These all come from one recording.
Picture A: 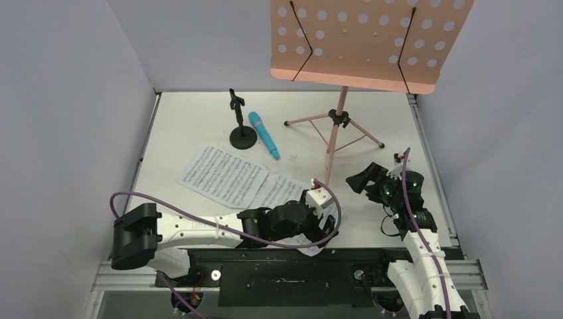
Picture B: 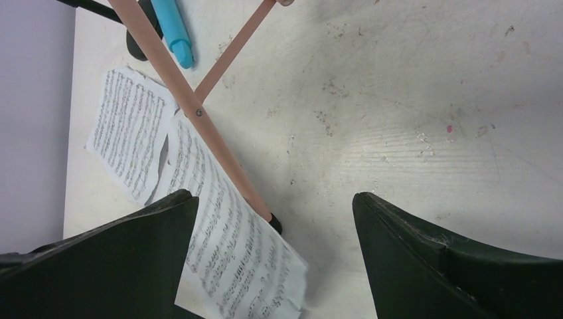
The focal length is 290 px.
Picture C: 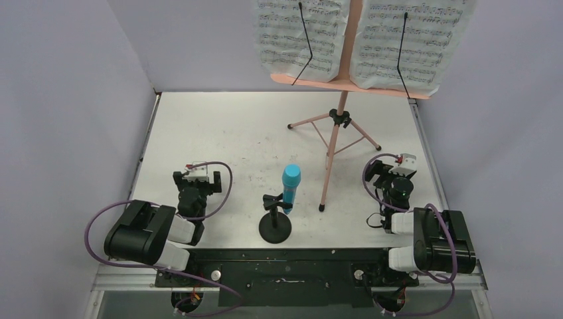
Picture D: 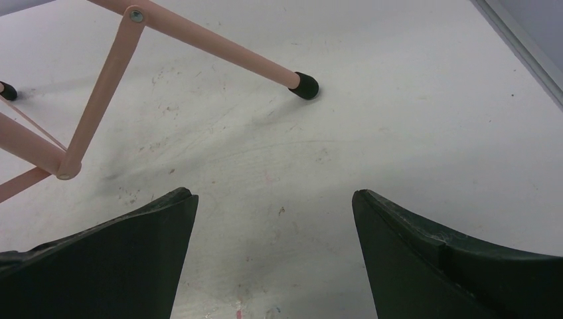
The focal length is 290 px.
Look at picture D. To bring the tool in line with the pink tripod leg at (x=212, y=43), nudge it left.
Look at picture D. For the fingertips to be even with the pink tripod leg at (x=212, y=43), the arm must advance 92 millimetres.
